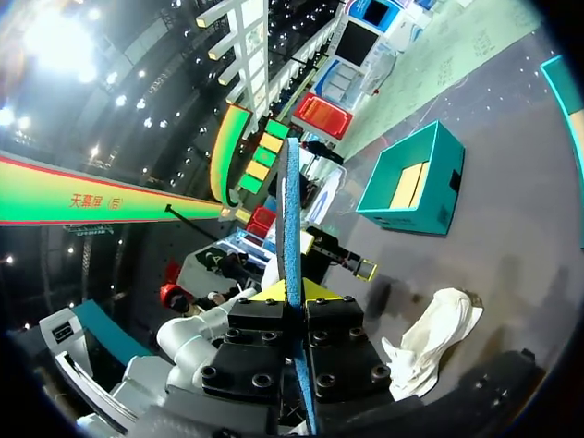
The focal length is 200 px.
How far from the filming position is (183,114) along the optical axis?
4941mm

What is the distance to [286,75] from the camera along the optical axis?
696.9 cm

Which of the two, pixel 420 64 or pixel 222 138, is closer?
pixel 420 64

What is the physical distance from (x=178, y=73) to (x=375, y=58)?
6.148 metres

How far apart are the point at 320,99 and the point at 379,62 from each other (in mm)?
2923

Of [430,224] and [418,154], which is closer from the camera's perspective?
[430,224]

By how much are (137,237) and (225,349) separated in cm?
784.3

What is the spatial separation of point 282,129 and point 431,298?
8080mm

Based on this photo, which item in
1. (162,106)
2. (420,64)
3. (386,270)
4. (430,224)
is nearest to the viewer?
(430,224)

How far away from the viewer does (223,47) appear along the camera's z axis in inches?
159.49

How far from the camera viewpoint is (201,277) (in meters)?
4.884

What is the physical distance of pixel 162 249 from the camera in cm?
653.1

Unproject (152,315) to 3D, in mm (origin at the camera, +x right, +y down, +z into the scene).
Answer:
(-5442, 3847, 5510)

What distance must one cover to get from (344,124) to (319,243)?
772.2 cm

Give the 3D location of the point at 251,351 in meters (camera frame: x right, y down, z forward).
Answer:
(-0.017, 0.055, 0.066)

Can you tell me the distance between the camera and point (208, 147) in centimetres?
689.2

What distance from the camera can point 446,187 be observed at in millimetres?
393

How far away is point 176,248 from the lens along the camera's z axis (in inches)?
264.18

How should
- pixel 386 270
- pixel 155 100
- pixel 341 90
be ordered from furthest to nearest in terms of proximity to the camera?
pixel 341 90 > pixel 155 100 > pixel 386 270

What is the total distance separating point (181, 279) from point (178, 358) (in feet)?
18.038

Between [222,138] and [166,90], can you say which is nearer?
[166,90]

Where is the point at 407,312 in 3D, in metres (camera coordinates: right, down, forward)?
(0.300, 0.252, 0.409)

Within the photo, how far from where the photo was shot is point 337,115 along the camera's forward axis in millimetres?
6712
